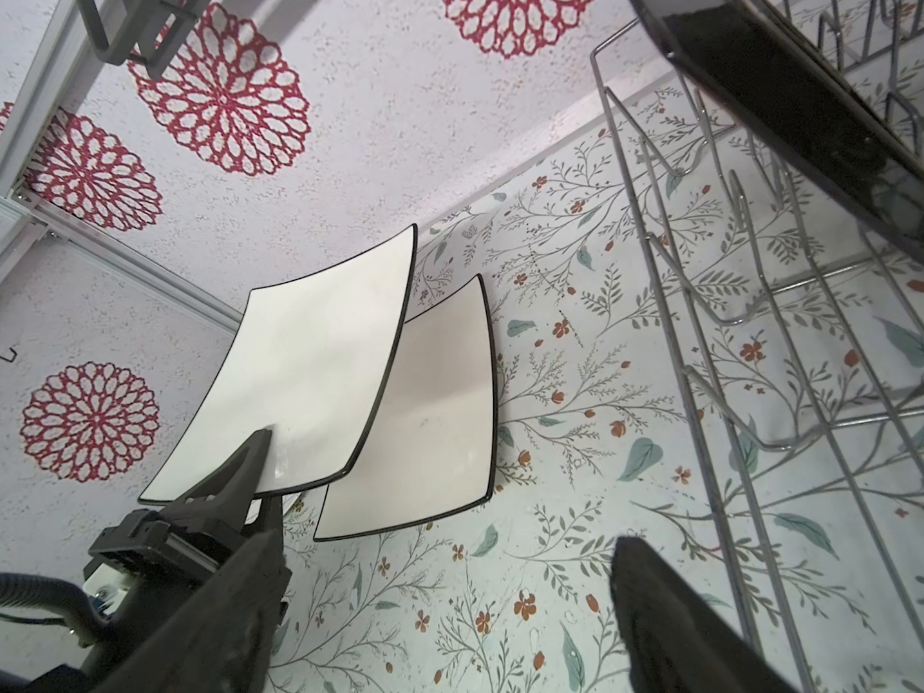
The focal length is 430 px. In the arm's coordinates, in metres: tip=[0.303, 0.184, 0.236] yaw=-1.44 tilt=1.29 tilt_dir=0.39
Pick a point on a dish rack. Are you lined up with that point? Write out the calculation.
Dish rack: pixel (923, 375)
Where the gripper would land if lowered vertically: (730, 650)
Error right in the image ≈ 0.132 m
Error up in the image ≈ 0.099 m
Image right, in the arm's axes = (cos(yaw), sin(yaw)) = (cos(-1.44), sin(-1.44)) = (0.130, -0.991)
Image up, in the arm's axes = (-sin(yaw), cos(yaw)) = (0.991, 0.130)
Move = error right · image right + error up · image up = 0.132 · (0.130, -0.991) + 0.099 · (0.991, 0.130) = (0.115, -0.118) m
Target = tip + move = (0.303, 0.184) + (0.115, -0.118) = (0.418, 0.066) m
Distance to move = √(0.115² + (-0.118)²) = 0.165 m
Lined up (within 0.02 m)? 0.165 ≥ 0.02, so no
